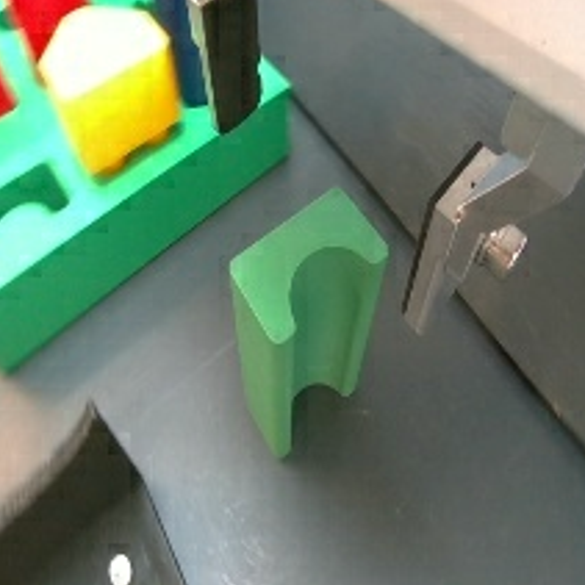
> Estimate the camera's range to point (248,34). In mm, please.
approximately 146 mm
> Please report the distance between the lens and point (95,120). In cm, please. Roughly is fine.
approximately 24 cm
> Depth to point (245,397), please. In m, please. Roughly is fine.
approximately 0.26 m
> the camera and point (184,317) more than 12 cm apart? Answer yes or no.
yes
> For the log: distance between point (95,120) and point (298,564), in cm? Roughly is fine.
approximately 21 cm
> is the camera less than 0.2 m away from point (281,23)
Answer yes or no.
no
